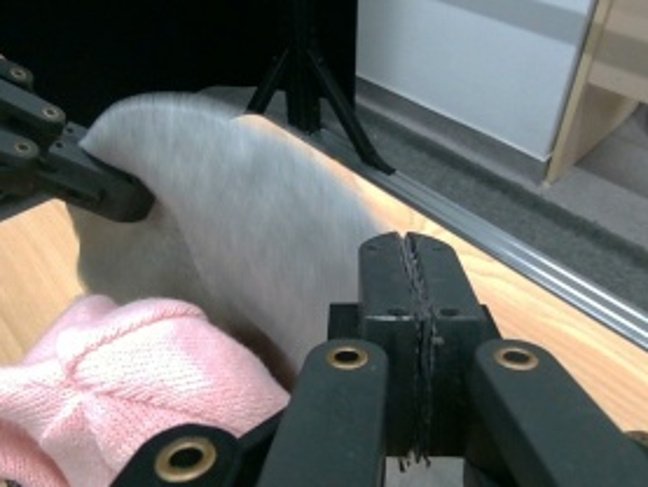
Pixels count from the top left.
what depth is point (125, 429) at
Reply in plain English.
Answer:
Estimated at 0.4 feet.
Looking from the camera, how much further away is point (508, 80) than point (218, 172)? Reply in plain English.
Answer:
My estimate is 3.9 feet.
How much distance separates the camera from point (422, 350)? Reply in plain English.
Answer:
Around 0.3 feet.
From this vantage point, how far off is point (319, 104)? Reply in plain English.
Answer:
The depth is 5.3 feet.
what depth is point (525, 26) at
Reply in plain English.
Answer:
It's roughly 4.1 feet from the lens.
